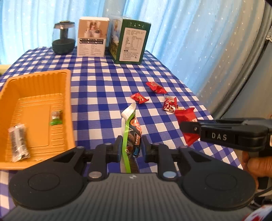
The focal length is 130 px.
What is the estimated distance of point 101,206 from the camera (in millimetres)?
39

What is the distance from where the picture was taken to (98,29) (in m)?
0.463

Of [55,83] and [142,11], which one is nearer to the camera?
[55,83]

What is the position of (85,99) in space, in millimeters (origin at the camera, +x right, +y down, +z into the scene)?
(-132, -24, 341)

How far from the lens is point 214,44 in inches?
30.25

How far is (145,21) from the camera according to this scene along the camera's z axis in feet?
2.150

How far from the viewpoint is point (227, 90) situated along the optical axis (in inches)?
37.70

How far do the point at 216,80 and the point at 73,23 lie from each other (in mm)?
1218

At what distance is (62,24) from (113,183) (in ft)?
2.127

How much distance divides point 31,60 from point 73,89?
0.346 meters

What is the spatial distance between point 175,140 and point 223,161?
17.6 centimetres

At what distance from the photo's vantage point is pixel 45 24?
60.9cm

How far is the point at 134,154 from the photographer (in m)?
0.138

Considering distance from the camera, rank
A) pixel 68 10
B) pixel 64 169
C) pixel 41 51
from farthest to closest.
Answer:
pixel 68 10 > pixel 41 51 > pixel 64 169

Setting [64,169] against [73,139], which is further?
[73,139]

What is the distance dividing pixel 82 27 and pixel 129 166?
55.7cm

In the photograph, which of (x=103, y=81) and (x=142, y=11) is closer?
(x=103, y=81)

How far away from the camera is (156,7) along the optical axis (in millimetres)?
586

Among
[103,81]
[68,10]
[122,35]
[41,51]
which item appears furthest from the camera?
[68,10]

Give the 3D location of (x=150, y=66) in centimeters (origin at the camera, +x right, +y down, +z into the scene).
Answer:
(8.6, -19.9, 58.8)

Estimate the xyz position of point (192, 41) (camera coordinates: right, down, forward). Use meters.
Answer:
(0.432, -0.477, 0.754)

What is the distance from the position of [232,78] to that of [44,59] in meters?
1.392

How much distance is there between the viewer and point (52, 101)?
0.305 metres
